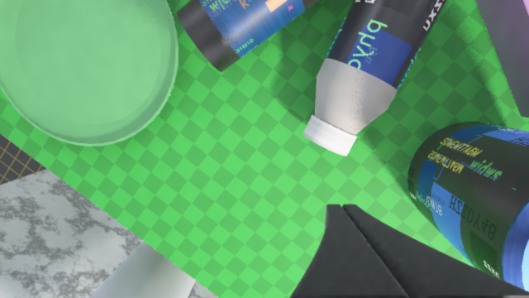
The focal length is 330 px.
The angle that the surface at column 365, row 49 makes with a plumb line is 71°.
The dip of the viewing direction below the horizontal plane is 78°.
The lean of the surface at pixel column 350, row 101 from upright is 66°.
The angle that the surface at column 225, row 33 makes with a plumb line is 65°.
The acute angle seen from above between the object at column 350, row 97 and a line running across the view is 65°.
